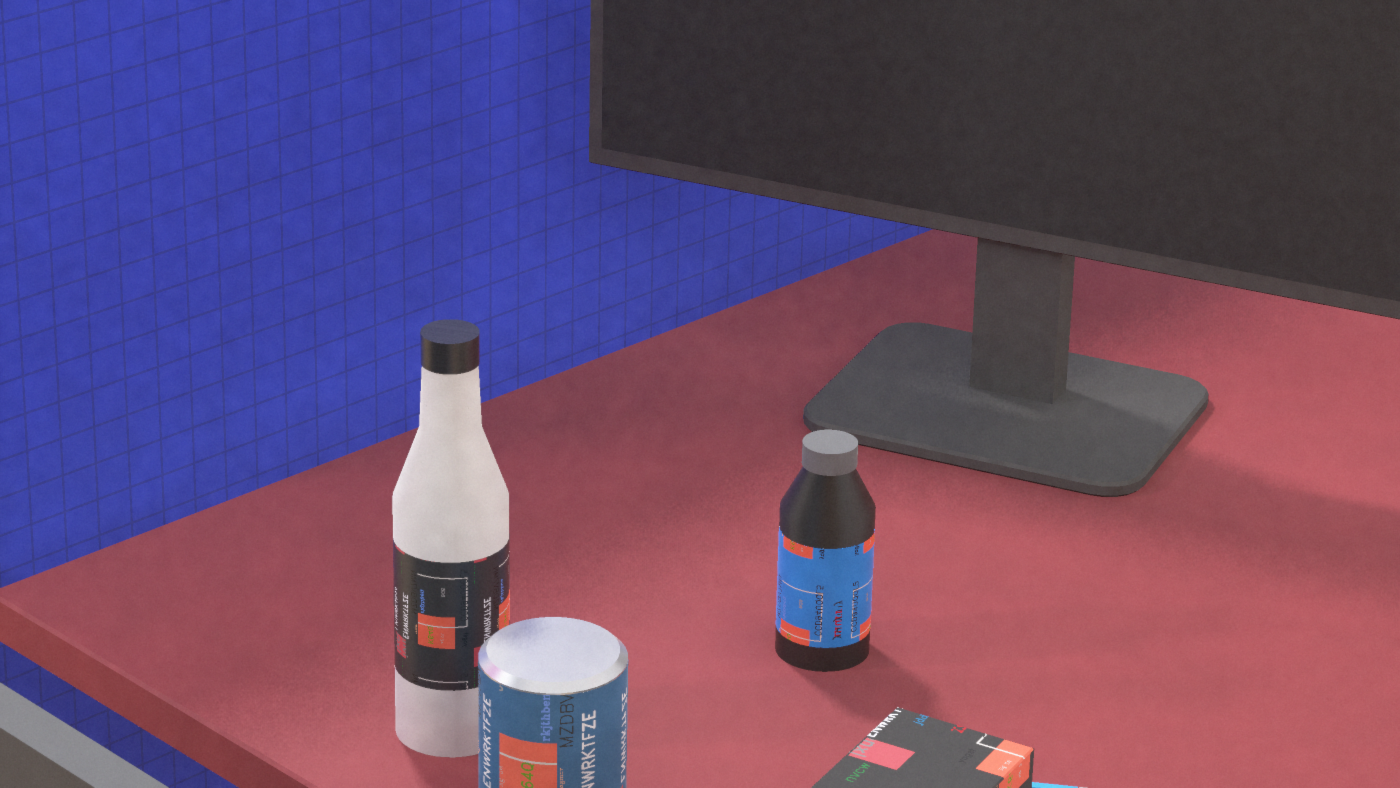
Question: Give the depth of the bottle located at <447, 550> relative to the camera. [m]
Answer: 2.03

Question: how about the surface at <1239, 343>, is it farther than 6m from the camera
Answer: no

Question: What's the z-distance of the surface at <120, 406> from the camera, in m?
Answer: 2.40

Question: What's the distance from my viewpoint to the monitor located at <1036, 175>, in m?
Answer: 2.39

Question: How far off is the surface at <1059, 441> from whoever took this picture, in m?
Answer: 2.41

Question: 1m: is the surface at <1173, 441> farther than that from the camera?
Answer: yes

